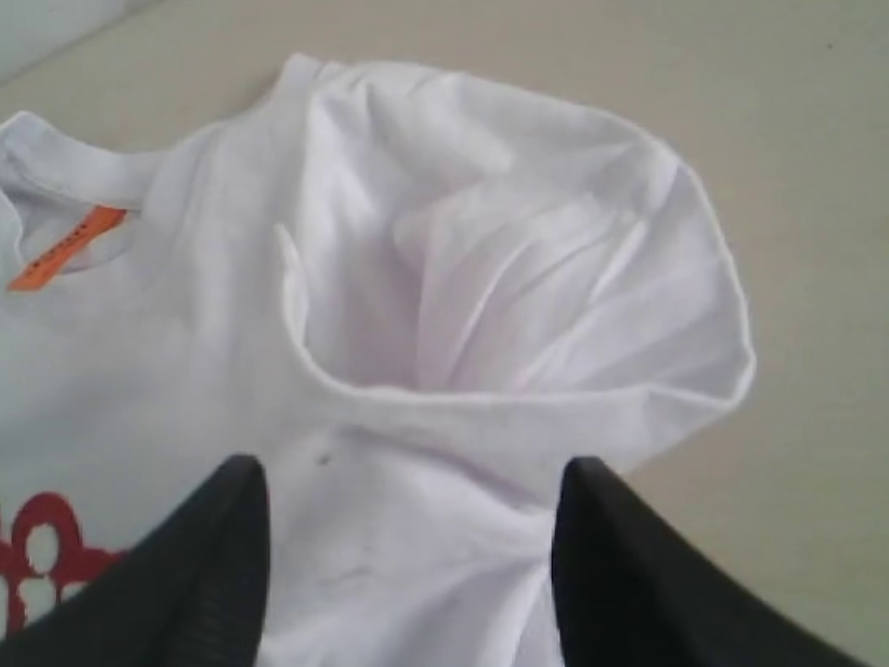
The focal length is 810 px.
Q: Relative to the gripper, is the orange neck tag at 65,247 on the left? Yes or no?
A: Yes
Q: Distance from the jaw tips to the orange neck tag at 65,247 along the approach axis (mm)? Leave out the unit.
A: 212
